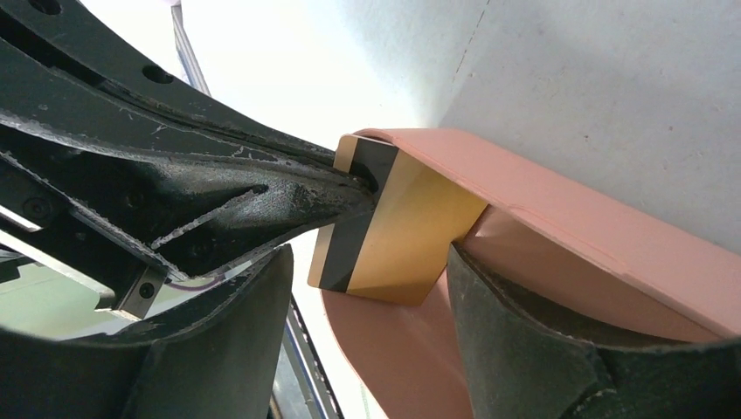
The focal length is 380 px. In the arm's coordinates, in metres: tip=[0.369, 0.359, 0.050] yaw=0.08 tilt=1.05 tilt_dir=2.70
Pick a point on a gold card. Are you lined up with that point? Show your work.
Gold card: at (411, 227)
Going straight down, the gripper lands at: (369, 252)
Offset right in the picture ≈ 0.013 m
Offset up in the picture ≈ 0.015 m
Picture right, in the arm's axes = (cos(yaw), sin(yaw)) = (cos(0.08), sin(0.08)) = (0.997, 0.080)
Picture up, in the arm's axes = (-sin(yaw), cos(yaw)) = (-0.080, 0.997)
Move = offset right × picture right + offset up × picture up = 0.013 × (0.997, 0.080) + 0.015 × (-0.080, 0.997) = (0.012, 0.016) m
New position = tip + move = (0.369, 0.359) + (0.012, 0.016) = (0.381, 0.375) m
Distance to move = √(0.012² + 0.016²) = 0.02000 m
Lined up (within 0.02 m)? 0.02000 ≥ 0.02, so no
